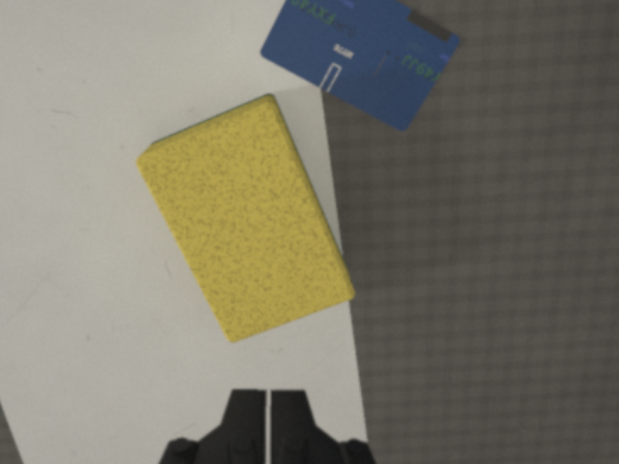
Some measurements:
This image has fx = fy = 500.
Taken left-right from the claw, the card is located 4cm to the right.
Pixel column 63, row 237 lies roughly 18cm from the fingertips.
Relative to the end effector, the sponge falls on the left.
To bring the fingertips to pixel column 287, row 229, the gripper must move 1cm to the right, 2cm up and 10cm forward.
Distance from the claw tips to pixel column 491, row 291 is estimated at 19cm.
